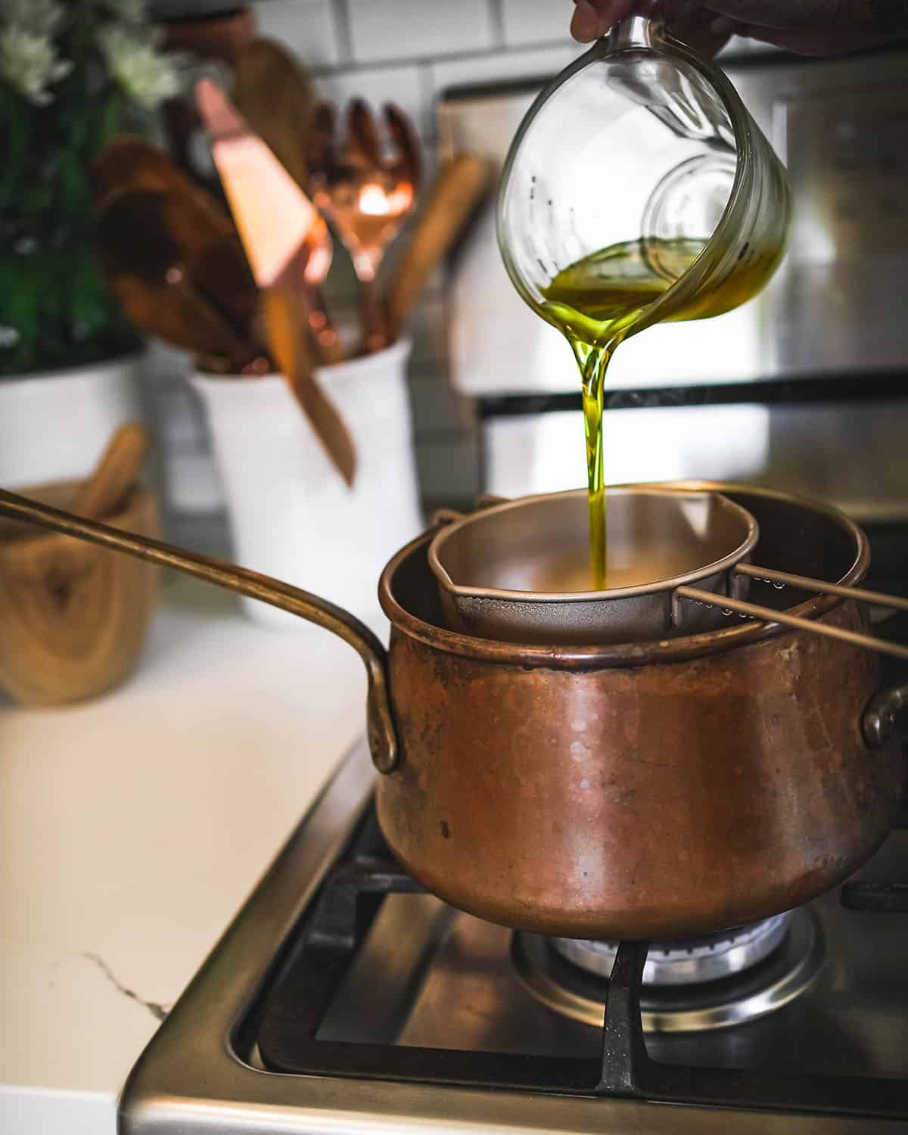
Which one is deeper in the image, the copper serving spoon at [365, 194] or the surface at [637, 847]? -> copper serving spoon at [365, 194]
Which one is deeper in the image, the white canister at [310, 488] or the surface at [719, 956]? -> white canister at [310, 488]
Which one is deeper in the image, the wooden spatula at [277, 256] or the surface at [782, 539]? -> wooden spatula at [277, 256]
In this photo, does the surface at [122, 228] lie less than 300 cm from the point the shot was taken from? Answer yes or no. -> yes
